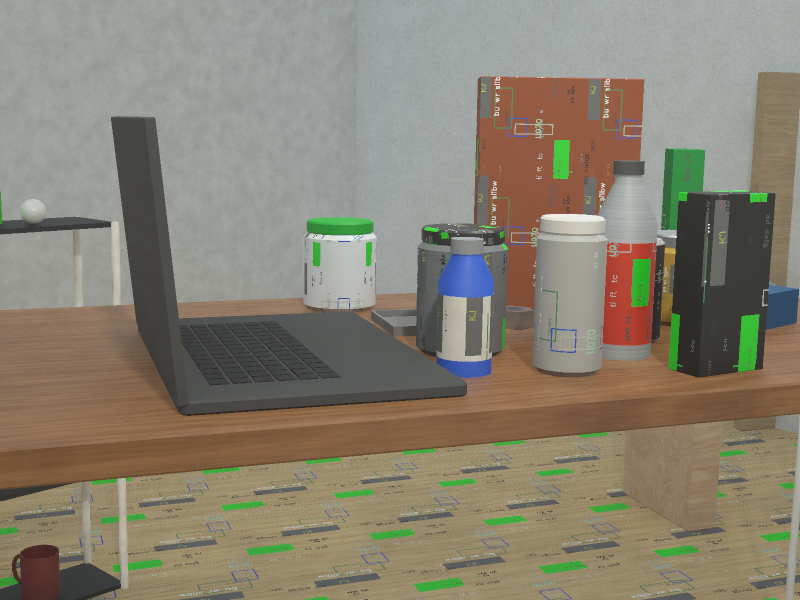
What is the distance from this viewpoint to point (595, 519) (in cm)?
318.6

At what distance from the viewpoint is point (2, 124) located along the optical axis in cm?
426.6

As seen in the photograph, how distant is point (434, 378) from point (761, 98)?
3380 mm

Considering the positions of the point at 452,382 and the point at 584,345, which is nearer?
the point at 452,382

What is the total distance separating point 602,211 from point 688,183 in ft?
1.513

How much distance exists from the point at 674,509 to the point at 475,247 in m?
2.396

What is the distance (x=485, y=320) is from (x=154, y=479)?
2699 mm

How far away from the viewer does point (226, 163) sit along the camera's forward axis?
16.619 ft

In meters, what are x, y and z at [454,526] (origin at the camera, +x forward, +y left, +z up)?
(3.112, -0.157, -0.653)

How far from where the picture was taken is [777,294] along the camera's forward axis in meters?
1.241

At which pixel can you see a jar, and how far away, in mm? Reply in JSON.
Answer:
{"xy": [569, 295], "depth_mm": 969}

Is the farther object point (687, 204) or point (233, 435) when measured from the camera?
point (687, 204)

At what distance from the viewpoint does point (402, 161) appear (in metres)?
5.424

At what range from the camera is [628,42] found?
4.452 m

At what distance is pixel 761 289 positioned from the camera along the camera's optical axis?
101.6cm

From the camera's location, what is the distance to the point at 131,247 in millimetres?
1088

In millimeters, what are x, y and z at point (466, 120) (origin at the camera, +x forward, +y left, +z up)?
(5104, -315, 849)

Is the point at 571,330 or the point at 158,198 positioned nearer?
the point at 158,198
